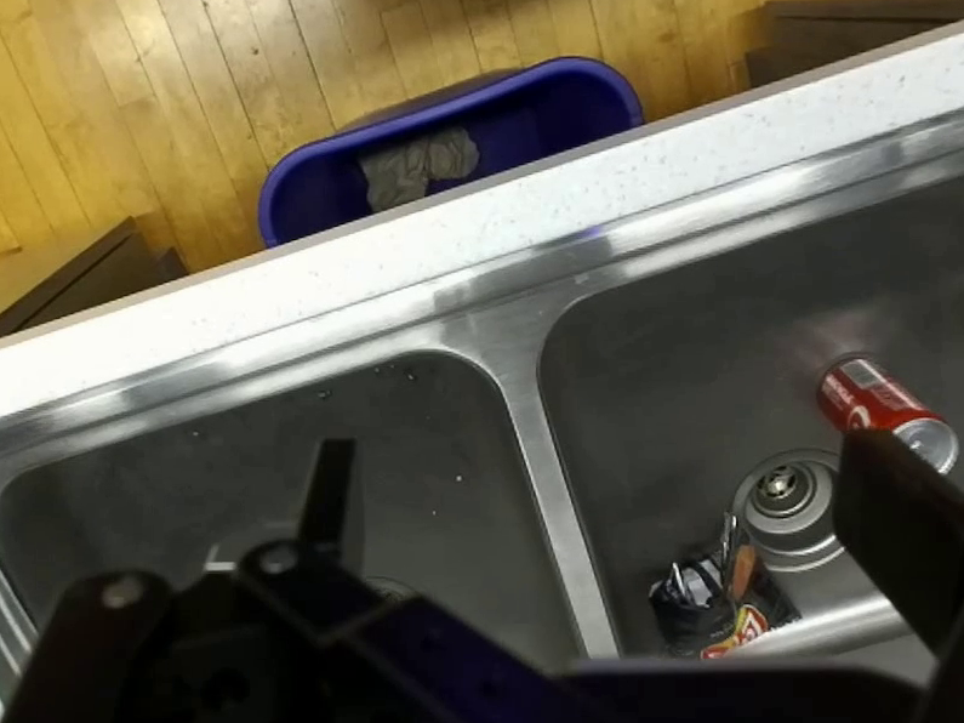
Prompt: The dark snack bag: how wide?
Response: about 9.8 cm

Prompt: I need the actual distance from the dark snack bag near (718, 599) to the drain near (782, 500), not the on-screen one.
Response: about 13.4 cm

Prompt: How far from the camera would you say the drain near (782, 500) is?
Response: about 78.2 cm

